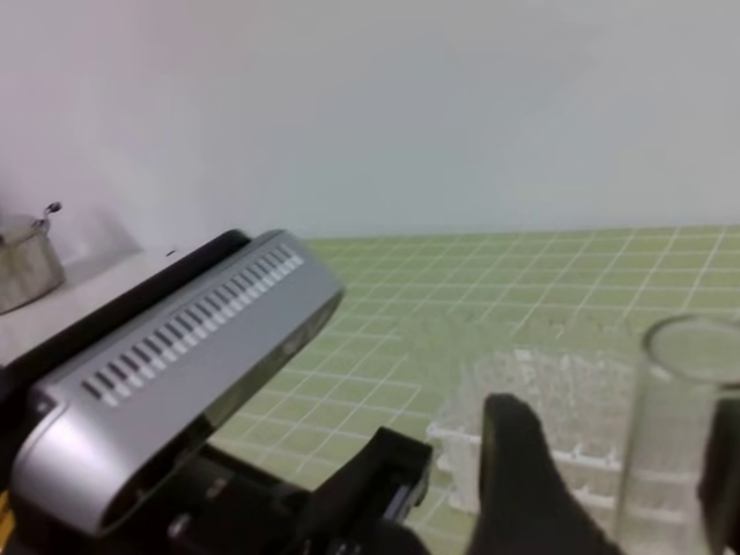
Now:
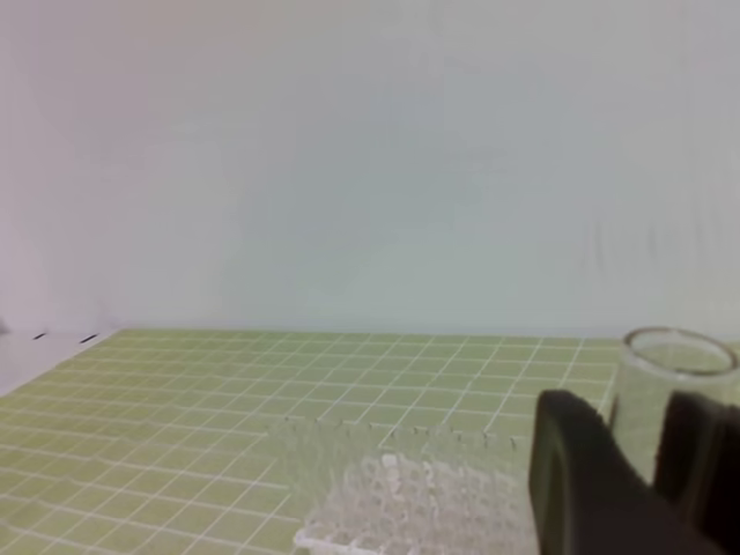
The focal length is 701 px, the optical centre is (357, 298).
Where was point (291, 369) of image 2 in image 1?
[410, 273]
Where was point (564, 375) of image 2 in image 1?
[705, 264]
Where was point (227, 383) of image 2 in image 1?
[347, 289]
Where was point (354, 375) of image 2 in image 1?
[474, 275]
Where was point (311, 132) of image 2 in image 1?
[420, 22]
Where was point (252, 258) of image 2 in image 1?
[364, 163]
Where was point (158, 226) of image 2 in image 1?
[271, 137]
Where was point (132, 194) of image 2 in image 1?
[243, 107]
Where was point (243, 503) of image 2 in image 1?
[373, 400]
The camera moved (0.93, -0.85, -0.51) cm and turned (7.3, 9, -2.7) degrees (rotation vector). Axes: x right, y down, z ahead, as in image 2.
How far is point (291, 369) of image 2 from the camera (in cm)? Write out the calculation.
Match in image 1: (410, 273)
Lens distortion: small
With the camera's turn undone = (410, 273) rotated by (-7.3, -9, 2.7) degrees = (299, 363)
Shift in x = 299 - 291 = 8 px, too small to triangulate
Depth: about 91.8 cm
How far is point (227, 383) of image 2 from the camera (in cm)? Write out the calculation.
Match in image 1: (347, 289)
Lens distortion: small
With the camera's turn undone = (347, 289) rotated by (-7.3, -9, 2.7) degrees = (233, 376)
Shift in y = 376 - 383 = -7 px, too small to triangulate
Depth: about 91.3 cm
